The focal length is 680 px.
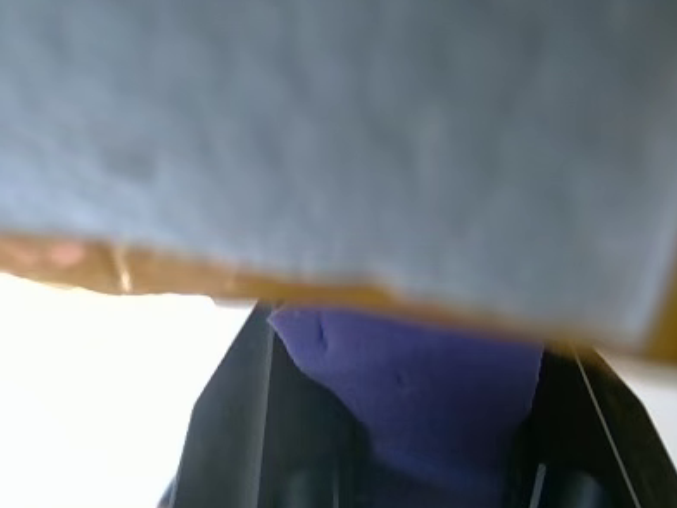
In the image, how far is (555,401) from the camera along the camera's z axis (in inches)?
2.63

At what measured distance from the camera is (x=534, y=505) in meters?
0.07

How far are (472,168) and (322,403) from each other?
0.089 feet

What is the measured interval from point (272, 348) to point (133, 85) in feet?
0.09

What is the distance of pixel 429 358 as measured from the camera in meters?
0.06

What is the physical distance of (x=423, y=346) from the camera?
63 mm

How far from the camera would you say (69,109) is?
0.05 metres

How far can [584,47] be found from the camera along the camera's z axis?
0.159 ft

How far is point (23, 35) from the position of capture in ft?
0.16

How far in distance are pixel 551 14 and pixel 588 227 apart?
0.055ft

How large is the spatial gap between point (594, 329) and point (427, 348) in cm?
1.4

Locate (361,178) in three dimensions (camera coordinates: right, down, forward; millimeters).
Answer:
(2, -6, 54)

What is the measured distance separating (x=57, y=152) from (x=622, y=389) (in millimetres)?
55

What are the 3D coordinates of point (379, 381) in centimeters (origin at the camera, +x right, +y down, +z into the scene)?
(0.4, 1.2, 6.5)

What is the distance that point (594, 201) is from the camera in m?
0.05

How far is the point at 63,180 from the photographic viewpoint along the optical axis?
0.06 meters

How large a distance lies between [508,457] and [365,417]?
14 millimetres

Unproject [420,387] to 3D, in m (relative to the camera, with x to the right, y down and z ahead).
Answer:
(0.008, 0.012, 0.065)
